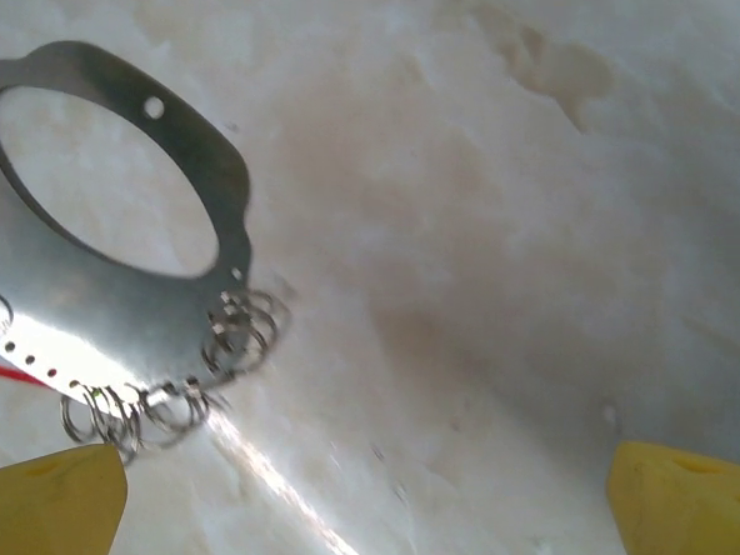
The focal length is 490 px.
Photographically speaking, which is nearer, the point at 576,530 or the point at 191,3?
the point at 576,530

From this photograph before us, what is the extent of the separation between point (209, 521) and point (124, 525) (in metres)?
0.03

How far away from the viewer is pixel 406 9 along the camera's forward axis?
19.2 cm

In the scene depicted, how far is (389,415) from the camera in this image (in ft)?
0.59

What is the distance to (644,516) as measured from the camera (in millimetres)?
83

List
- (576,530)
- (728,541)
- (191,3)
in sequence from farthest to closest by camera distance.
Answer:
(191,3), (576,530), (728,541)

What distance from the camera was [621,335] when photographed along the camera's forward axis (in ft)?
0.59

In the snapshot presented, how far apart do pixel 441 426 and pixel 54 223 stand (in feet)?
0.56

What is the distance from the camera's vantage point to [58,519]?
0.07 metres

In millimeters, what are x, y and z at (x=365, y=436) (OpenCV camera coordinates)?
(-2, 59, 181)

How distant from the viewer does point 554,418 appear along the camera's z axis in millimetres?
178

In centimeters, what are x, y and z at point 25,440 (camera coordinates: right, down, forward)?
(-13.4, 6.4, 18.7)

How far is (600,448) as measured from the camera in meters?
0.18

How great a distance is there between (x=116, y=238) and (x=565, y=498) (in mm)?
196

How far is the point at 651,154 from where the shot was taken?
18.3cm

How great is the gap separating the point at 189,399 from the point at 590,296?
15.5 cm
